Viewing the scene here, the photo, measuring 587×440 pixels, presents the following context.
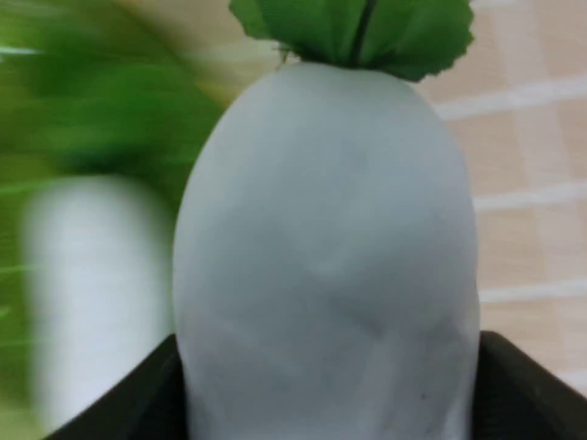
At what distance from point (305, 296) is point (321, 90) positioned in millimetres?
33

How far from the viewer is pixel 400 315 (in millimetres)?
81

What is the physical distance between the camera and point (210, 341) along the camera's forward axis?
0.278 feet

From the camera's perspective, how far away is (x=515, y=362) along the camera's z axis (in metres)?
0.096

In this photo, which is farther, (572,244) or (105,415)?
(572,244)

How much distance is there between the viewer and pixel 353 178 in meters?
0.083

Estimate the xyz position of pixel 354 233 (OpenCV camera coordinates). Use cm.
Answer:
(0.9, 0.2, 8.0)

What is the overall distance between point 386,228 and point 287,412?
3.1cm

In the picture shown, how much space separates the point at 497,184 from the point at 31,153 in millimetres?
178

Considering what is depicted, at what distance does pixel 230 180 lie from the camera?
0.274 ft

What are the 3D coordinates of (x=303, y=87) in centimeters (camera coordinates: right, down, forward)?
(0.2, -2.1, 8.9)

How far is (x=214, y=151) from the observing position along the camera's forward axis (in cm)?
8.8

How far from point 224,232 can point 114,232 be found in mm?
150

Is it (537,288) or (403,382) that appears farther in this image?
(537,288)

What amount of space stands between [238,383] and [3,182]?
18.3cm

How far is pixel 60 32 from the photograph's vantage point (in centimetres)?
21.3

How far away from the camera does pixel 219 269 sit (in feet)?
0.271

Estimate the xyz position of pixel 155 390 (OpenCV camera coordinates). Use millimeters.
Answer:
(-23, 28, 91)

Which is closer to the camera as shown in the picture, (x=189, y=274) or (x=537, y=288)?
(x=189, y=274)

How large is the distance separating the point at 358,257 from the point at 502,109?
138 mm

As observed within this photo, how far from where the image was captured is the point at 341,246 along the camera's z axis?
0.261 feet
